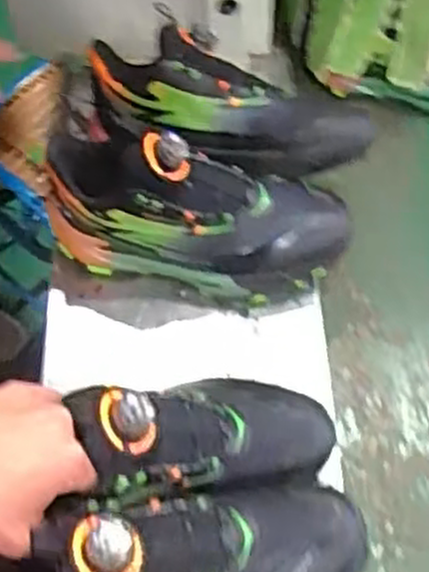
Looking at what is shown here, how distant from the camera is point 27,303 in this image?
1455 millimetres

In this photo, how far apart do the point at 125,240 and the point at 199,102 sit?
13.5cm

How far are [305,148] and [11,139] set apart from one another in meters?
0.584

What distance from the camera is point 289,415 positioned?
0.593m

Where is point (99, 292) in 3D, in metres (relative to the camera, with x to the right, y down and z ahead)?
(-0.103, 0.005, 0.709)

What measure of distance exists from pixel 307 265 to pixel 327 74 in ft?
0.771

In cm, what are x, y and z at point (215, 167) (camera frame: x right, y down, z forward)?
(0.1, -9.9, 65.6)

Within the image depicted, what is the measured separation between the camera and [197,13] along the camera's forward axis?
29.63 inches

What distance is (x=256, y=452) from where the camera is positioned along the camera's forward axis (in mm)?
569

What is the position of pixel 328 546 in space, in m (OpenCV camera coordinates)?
(0.072, 0.163, 0.520)

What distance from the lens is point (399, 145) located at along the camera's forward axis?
806 millimetres

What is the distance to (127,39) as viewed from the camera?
811mm

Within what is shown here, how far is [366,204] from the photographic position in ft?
2.511

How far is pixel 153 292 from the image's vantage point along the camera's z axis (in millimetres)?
708

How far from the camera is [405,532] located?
2.068 ft

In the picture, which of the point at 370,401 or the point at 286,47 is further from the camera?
the point at 286,47

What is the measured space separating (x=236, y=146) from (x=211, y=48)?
0.090 metres

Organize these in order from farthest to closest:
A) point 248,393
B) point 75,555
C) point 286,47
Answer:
point 286,47 → point 248,393 → point 75,555

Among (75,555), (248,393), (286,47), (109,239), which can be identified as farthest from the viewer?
(286,47)

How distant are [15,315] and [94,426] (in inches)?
39.18

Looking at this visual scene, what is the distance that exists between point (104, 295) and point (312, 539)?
0.935ft

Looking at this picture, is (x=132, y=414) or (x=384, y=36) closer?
(x=132, y=414)
